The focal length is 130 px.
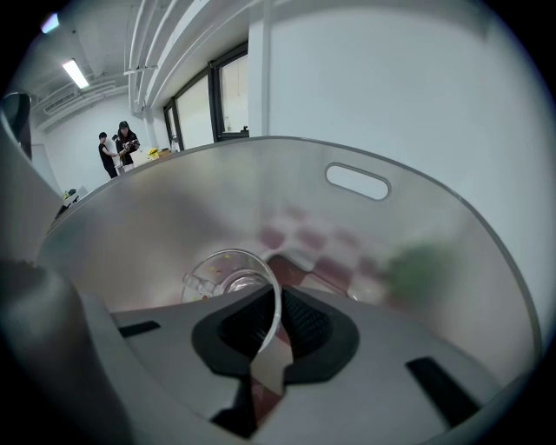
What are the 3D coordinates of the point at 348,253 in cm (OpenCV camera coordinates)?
(12.5, 5.9, 21.1)

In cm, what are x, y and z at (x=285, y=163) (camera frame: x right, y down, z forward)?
(1.1, -8.4, 18.6)

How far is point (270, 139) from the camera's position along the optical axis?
0.163m

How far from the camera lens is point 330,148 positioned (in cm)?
14.7

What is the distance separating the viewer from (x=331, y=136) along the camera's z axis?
46.2 centimetres

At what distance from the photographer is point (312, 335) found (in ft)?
0.213

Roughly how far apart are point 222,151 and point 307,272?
265mm

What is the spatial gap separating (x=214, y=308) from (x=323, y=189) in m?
0.186

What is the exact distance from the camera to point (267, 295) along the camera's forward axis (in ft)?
0.289

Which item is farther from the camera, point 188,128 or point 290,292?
point 188,128

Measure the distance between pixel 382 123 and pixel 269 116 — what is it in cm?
52.7

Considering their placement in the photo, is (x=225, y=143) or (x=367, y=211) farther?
(x=367, y=211)

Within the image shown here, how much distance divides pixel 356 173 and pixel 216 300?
18.9 centimetres

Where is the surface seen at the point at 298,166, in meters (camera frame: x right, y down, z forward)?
(0.030, -0.080, 0.184)

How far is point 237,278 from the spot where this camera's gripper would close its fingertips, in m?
0.046

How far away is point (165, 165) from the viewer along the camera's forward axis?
93 mm

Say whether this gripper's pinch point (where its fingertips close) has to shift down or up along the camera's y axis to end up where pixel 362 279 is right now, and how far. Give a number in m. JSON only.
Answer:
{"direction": "down", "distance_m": 0.067}

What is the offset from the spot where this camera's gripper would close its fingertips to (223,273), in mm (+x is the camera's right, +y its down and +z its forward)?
(-53, 6, 25)

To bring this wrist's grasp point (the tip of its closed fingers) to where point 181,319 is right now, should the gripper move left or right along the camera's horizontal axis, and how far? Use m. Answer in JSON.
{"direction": "left", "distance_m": 0.042}

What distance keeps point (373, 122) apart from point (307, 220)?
466mm

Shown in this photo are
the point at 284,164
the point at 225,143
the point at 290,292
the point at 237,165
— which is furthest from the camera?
the point at 284,164

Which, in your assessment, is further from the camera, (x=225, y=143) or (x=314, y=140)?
(x=314, y=140)

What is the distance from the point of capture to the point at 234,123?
1.066 meters

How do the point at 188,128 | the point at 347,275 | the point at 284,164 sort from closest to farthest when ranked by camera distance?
the point at 284,164
the point at 347,275
the point at 188,128

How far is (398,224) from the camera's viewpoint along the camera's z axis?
13.4 centimetres

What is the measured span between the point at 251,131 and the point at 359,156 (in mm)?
716

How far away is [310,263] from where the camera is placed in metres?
0.278
